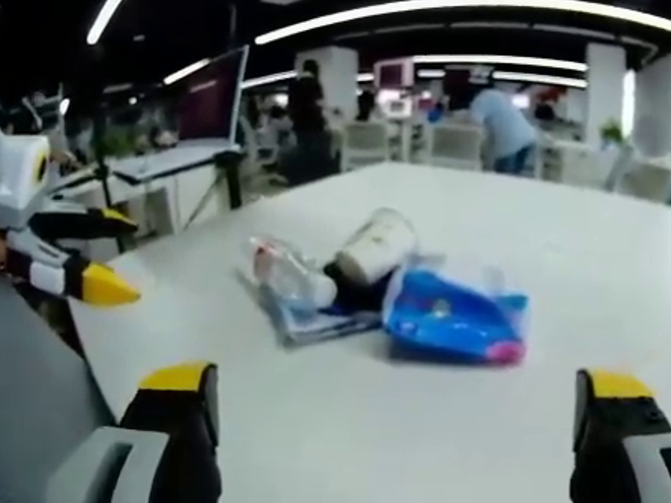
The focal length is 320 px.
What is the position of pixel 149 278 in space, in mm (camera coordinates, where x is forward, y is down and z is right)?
(442, 47, -298)

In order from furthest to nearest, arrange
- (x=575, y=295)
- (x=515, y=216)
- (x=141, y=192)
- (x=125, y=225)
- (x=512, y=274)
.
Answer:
(x=141, y=192)
(x=515, y=216)
(x=512, y=274)
(x=575, y=295)
(x=125, y=225)

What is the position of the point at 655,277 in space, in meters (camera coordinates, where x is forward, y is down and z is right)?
(0.303, 0.053, 0.486)

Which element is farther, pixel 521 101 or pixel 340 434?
pixel 521 101

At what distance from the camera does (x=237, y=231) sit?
60.5 centimetres

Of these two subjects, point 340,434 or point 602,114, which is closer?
point 340,434

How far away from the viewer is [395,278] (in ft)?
0.998

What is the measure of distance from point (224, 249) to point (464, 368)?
0.424 metres

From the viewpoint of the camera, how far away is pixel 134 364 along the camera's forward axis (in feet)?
0.895

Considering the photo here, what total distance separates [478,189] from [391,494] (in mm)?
807

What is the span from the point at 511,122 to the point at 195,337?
2.678 meters

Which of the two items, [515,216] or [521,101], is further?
[521,101]

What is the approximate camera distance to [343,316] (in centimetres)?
32.9

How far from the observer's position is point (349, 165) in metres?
3.190

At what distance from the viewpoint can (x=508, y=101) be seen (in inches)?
85.16

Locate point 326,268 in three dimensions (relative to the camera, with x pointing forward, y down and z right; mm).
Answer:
(393, 20, -11)

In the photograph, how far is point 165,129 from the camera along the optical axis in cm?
435.7

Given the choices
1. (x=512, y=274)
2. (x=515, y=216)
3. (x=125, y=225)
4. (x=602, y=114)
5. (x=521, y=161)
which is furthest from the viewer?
(x=602, y=114)

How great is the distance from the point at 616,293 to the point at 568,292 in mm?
78

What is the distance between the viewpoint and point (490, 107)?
220.9 cm

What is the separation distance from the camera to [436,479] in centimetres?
16.1

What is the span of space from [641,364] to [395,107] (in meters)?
3.768

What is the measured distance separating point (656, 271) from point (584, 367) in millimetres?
312
